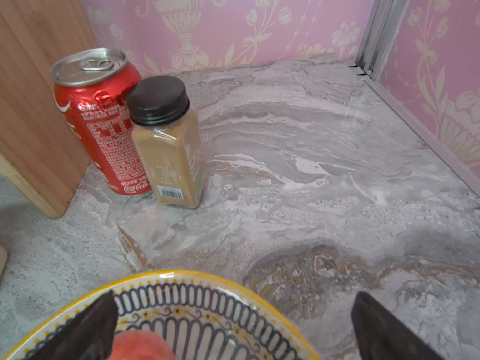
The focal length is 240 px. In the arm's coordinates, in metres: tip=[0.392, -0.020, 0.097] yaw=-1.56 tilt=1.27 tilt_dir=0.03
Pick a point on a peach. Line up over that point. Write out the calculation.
Peach: at (144, 356)
Spot straight below the gripper: (239, 351)
Gap right in the picture ≈ -0.044 m
Gap up in the picture ≈ -0.009 m
Picture right, in the arm's axes = (cos(yaw), sin(yaw)) = (cos(-1.56), sin(-1.56)) = (0.011, -1.000)
Picture up, in the arm's axes = (-sin(yaw), cos(yaw)) = (1.000, 0.011)
Move = gap right × picture right + gap up × picture up = -0.044 × (0.011, -1.000) + (-0.009) × (1.000, 0.011) = (-0.009, 0.044) m
Goal = tip + move = (0.392, -0.020) + (-0.009, 0.044) = (0.383, 0.024) m
Distance to move = √((-0.009)² + 0.044²) = 0.045 m
Lined up to begin with (within 0.02 m)? 0.045 ≥ 0.02, so no
